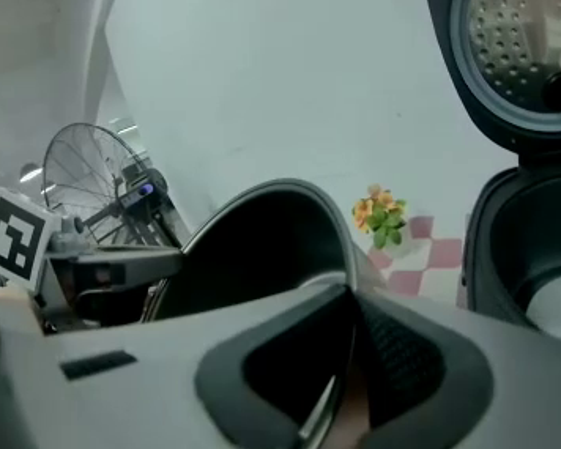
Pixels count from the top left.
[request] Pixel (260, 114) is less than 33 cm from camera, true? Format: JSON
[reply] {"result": false}
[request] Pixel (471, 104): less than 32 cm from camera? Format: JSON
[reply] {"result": true}
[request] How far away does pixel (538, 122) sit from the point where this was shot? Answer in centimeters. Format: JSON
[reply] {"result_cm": 14.6}
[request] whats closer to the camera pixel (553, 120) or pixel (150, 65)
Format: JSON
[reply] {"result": "pixel (553, 120)"}
